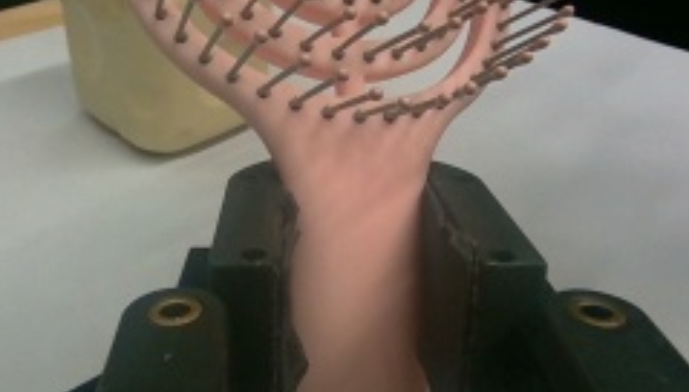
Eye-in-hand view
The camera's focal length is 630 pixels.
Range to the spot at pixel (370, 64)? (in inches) About 3.1 inches.
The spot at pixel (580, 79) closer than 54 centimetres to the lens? Yes.
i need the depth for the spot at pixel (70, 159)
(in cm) About 29.4 centimetres.
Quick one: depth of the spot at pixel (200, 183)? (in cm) About 29.3 centimetres.
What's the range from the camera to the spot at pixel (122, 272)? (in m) About 0.240 metres.
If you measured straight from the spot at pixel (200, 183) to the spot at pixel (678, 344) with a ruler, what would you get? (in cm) About 21.0 centimetres.
